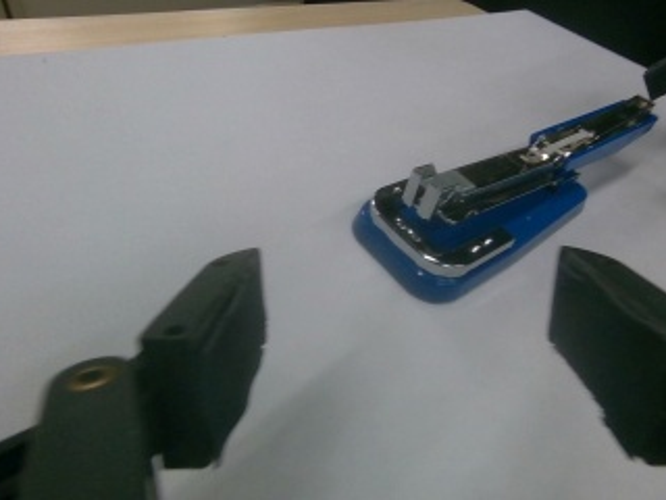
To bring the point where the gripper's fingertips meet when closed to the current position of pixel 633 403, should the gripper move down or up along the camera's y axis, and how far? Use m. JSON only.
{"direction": "down", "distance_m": 0.017}

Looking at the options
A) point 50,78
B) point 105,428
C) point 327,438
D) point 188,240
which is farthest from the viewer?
point 50,78

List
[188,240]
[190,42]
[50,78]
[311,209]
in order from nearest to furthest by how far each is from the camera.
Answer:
[188,240] → [311,209] → [50,78] → [190,42]

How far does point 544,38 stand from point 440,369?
17.51 inches

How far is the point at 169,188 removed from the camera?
20.0cm

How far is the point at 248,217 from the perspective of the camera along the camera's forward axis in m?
0.195

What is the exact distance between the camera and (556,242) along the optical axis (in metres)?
0.218

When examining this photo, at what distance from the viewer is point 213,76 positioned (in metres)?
0.275

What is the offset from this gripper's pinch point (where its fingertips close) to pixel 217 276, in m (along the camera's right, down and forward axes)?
(-0.039, -0.003, -0.025)

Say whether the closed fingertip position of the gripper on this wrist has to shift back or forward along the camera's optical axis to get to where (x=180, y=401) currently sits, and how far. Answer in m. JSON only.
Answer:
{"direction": "back", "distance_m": 0.044}

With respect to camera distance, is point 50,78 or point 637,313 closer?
point 637,313

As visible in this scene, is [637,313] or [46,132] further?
[46,132]

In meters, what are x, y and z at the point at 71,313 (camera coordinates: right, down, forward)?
(-0.083, 0.020, 0.150)

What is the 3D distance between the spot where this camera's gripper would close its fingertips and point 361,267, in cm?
7.3

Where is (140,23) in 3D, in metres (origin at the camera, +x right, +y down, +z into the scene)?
(-0.133, -0.157, 0.322)

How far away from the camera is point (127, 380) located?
6.5 cm

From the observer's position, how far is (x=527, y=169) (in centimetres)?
20.4

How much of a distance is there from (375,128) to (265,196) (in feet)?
0.312

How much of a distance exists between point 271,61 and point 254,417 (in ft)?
0.795

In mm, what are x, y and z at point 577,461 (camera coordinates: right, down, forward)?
(79, 69, 140)

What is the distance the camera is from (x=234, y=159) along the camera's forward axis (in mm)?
221

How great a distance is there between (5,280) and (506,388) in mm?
173

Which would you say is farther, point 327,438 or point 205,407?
point 327,438

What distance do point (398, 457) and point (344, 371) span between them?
0.104 ft

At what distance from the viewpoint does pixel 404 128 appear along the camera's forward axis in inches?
10.73

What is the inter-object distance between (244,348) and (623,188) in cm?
27.6

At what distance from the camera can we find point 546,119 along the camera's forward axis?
0.318 meters
